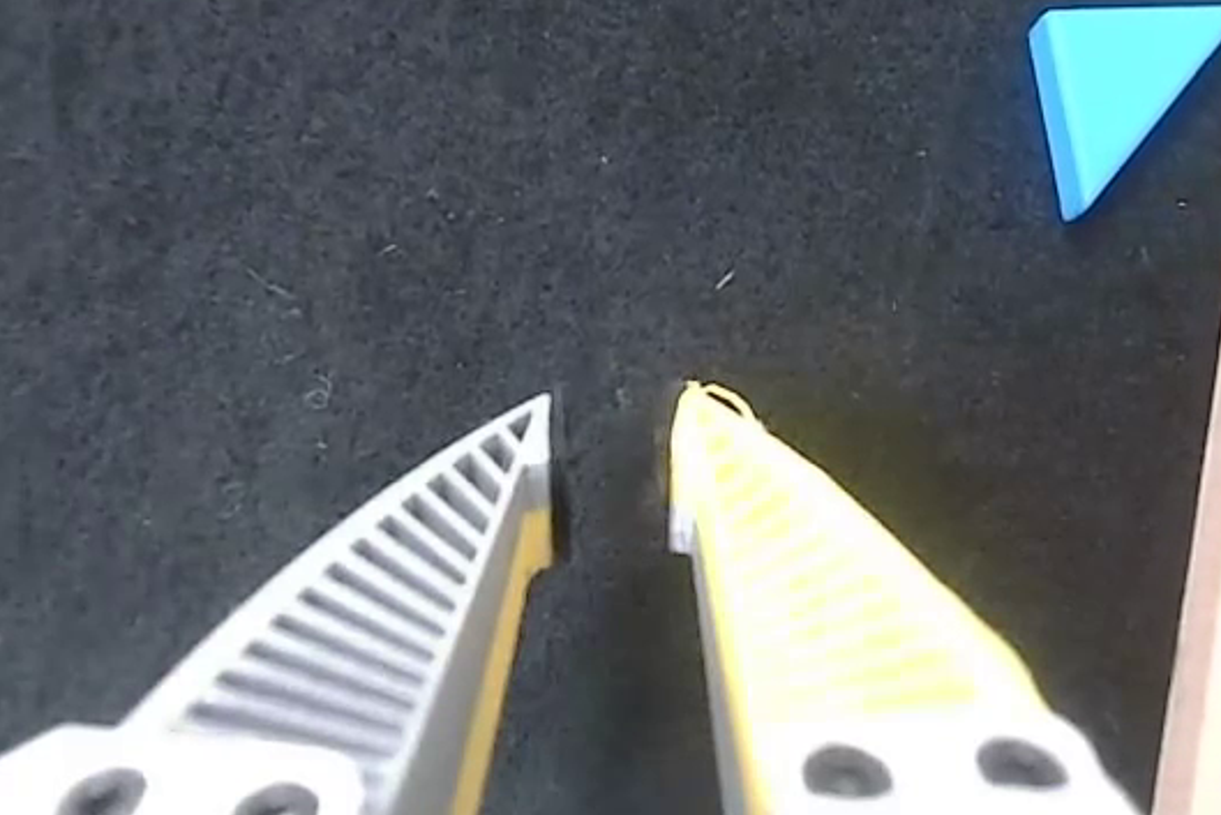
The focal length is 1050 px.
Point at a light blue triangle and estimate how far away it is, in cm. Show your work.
Location: (1118, 95)
Opposite edges: (1037, 22), (1160, 119)
Size in pixels = √((1160 − 1037)² + (119 − 22)²) = 157 px
True size ≈ 2.4 cm
Depth = focal length × true size / size in pixels = 1050 × 2.4 / 157 = 16.1 cm
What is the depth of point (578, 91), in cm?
17.2
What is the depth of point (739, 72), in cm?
17.3
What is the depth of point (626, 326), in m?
0.160
